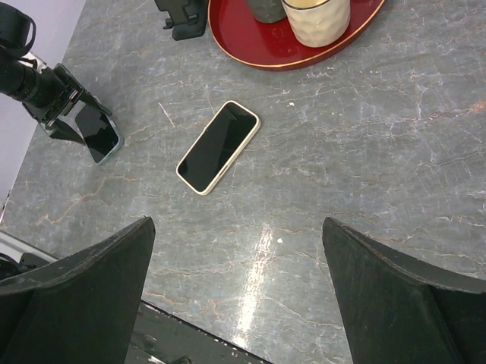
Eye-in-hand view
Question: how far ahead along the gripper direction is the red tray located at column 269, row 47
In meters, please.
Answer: 0.399

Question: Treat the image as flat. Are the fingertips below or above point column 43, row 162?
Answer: below

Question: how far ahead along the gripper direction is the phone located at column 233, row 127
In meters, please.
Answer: 0.286

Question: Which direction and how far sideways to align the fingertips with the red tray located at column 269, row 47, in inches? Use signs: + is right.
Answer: +2.0

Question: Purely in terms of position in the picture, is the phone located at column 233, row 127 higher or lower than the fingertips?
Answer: higher

